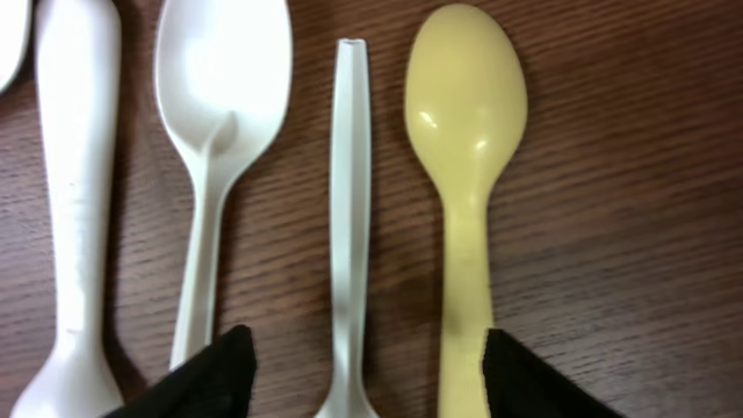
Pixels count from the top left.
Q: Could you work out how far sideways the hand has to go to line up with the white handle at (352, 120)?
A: 0.5 cm to the left
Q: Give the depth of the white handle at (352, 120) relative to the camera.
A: 11.1 cm
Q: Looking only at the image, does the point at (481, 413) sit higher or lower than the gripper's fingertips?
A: lower
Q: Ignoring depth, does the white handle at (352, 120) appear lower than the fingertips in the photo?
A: no
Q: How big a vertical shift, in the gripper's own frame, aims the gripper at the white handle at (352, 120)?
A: 4.8 cm up
